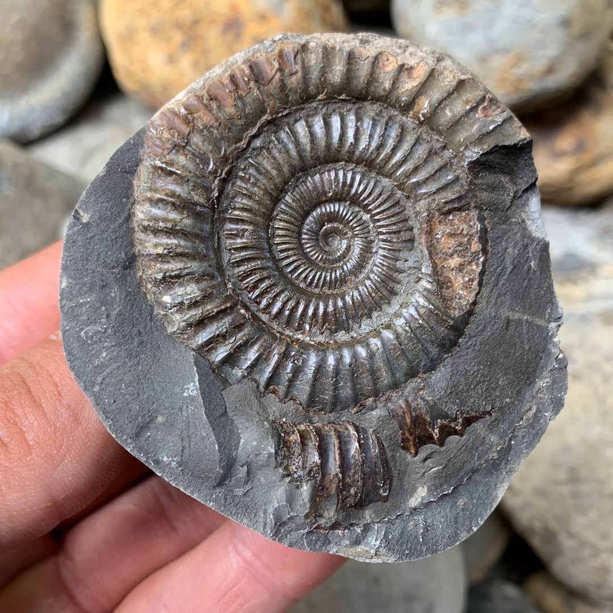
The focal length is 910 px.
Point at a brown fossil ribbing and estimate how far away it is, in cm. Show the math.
Location: (335, 463)
Edges: (274, 425), (390, 486)
Apparent size = √((390 − 274)² + (486 − 425)²) = 131 px
Real size ≈ 2.1 cm
Distance = focal length × real size ÷ apparent size = 910 × 2.1 ÷ 131 = 14.6 cm
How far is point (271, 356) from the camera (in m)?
0.15
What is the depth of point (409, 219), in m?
0.15
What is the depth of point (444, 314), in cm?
14.9
